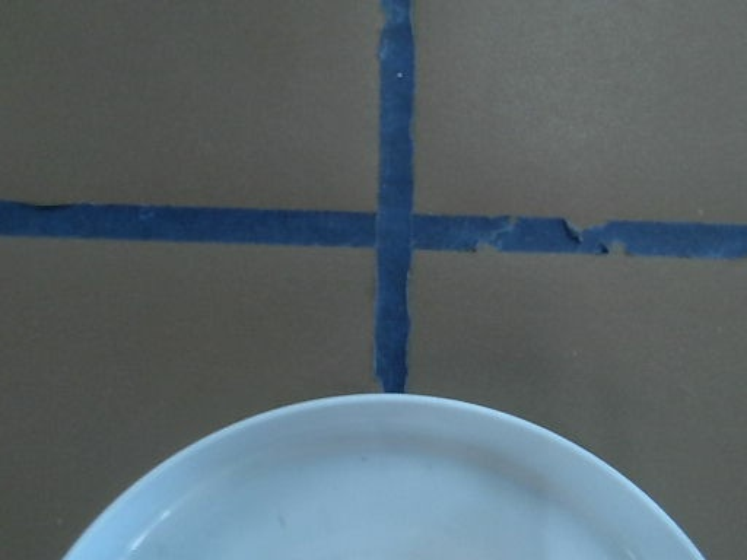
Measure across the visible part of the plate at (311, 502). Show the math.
Real size ~ 14.9 cm
Edges: (75, 546), (693, 546)
Size in the image = 693 - 75 = 618 px
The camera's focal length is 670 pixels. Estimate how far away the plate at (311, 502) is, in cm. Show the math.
Distance = focal length * real size / size in the image = 670 * 14.9 / 618 = 16.2 cm
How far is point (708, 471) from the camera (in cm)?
18.2
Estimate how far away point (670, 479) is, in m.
0.182
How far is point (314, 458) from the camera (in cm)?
17.3
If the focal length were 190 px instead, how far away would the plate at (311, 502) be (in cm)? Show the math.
Distance = focal length * real size / size in the image = 190 * 14.9 / 618 = 4.6 cm
